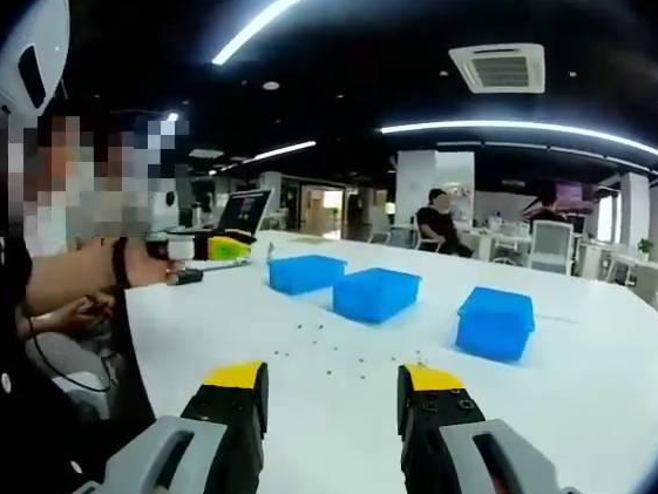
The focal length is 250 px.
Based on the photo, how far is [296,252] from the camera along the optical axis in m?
1.013

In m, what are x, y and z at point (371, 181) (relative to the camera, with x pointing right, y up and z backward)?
(0.806, 1.261, -4.588)

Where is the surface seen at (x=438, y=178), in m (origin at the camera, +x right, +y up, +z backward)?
(1.864, 1.172, -3.844)

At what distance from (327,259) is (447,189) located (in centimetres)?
377.1

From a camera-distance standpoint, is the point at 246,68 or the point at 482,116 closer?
the point at 246,68

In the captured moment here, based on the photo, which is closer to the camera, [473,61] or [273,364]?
[273,364]

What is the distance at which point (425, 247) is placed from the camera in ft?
8.636

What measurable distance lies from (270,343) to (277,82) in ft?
10.621

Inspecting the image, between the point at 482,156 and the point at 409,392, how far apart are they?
5.372 metres

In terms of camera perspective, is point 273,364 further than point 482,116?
No

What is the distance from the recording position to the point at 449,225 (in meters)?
2.668

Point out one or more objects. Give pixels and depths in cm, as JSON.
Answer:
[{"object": "bins", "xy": [375, 293], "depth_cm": 39.4}]

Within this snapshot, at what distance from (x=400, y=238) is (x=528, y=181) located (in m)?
3.091

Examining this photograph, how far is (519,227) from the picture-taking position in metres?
3.801

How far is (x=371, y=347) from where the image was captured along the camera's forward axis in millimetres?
319

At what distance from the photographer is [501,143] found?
142.63 inches

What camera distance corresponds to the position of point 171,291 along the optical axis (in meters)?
0.471

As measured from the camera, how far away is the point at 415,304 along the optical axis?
484 millimetres
